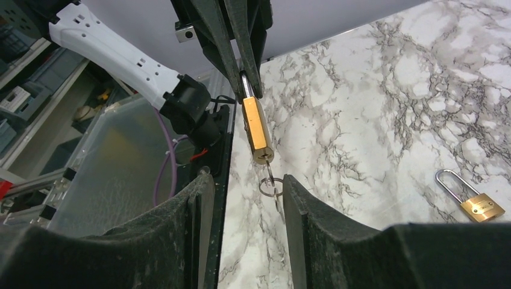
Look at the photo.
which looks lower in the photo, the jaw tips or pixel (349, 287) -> Pixel (349, 287) is lower in the photo.
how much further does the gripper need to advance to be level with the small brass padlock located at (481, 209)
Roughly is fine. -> 5 cm ahead.
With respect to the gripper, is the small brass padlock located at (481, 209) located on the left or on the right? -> Right, that's it.
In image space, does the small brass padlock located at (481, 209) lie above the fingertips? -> No.
